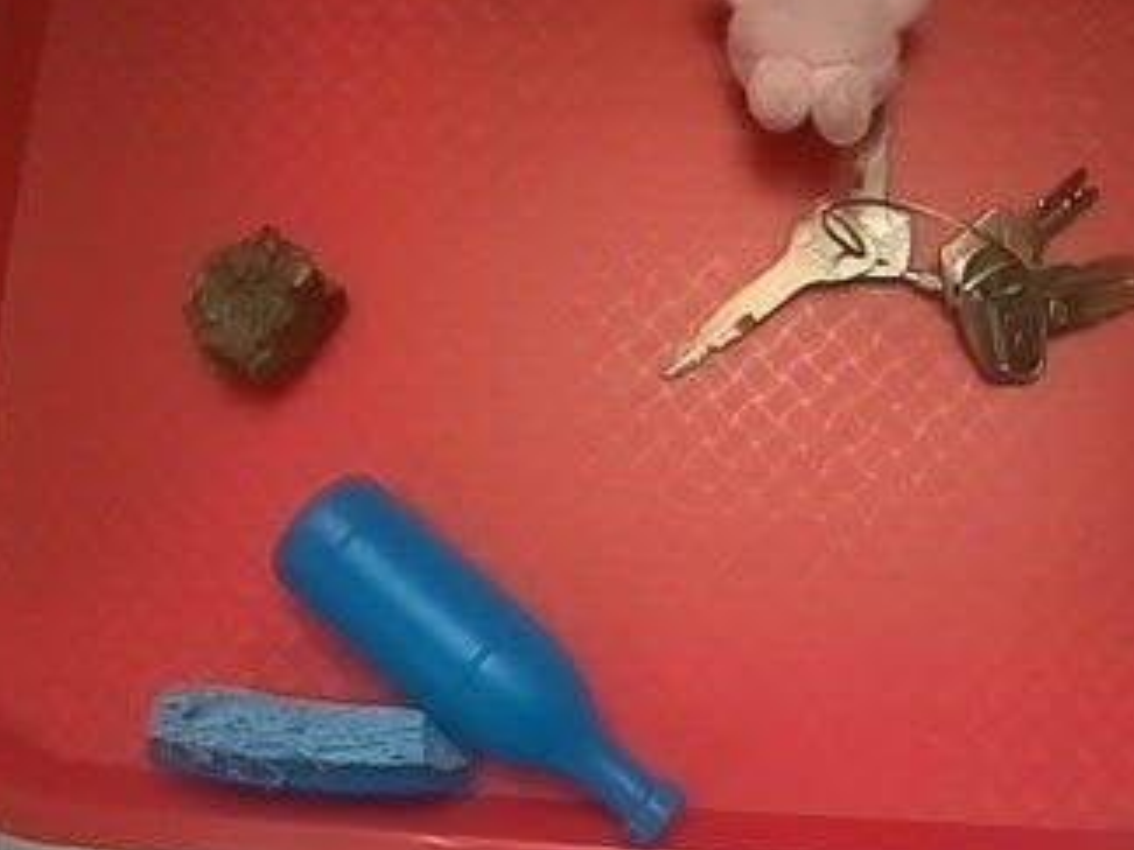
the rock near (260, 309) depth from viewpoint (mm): 280
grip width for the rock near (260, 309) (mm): 34
